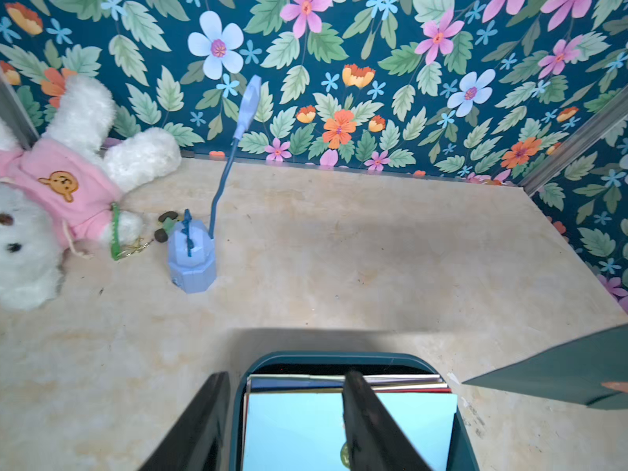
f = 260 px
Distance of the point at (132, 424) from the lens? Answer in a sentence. From the lens, the point at (132, 424) is about 263 mm away.
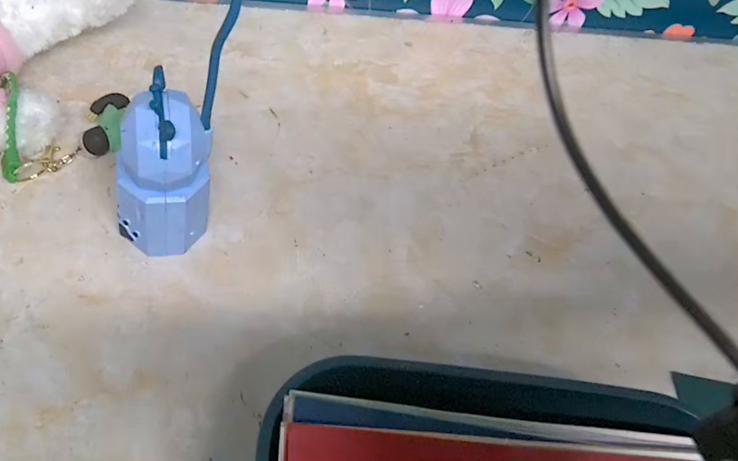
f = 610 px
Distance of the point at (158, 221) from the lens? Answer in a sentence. From the lens, the point at (158, 221) is about 364 mm away.
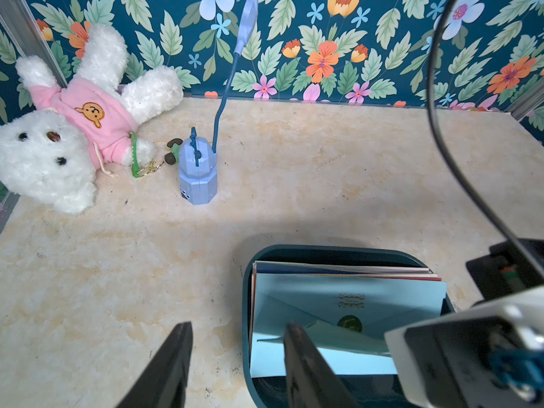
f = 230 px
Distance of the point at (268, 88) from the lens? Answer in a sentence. From the lens, the point at (268, 88) is about 565 mm away.
